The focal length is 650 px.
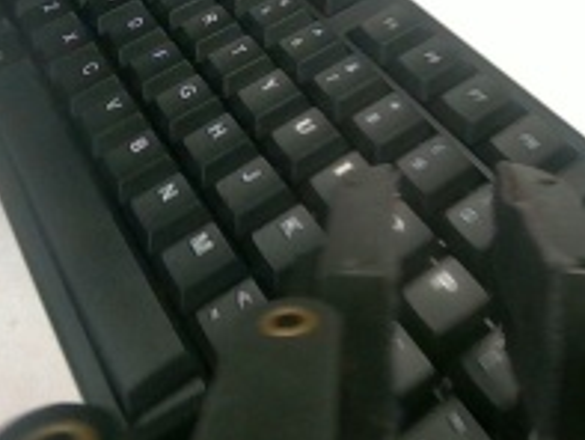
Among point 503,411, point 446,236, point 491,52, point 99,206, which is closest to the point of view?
point 503,411

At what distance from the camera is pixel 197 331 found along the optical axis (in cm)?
14.5

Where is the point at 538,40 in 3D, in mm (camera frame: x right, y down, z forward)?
(80, -58, 197)

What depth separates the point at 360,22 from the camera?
0.599ft

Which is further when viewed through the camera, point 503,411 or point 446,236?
point 446,236

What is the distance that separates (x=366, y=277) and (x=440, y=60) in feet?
0.359

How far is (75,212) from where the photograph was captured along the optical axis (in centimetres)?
16.9

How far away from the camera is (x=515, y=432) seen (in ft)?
0.382

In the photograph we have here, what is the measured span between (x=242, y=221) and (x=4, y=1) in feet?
0.435

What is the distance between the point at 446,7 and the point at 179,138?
0.335 ft

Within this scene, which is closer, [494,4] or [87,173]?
[87,173]

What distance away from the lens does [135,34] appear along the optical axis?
200 mm

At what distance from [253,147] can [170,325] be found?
5.0 centimetres

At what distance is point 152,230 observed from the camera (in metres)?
0.159

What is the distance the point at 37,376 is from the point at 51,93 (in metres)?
0.081

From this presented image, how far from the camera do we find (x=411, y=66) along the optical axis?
0.554ft

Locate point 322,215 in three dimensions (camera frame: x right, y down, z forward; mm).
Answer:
(8, -1, 155)

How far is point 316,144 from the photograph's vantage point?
0.528ft

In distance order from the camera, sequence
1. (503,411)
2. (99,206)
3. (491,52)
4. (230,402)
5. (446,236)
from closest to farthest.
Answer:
(230,402) → (503,411) → (446,236) → (99,206) → (491,52)

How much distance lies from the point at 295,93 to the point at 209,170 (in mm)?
31

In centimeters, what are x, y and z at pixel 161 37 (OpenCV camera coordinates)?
(-3.8, -5.5, 19.7)

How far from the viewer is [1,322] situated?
0.176 meters

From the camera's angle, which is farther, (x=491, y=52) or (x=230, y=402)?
(x=491, y=52)
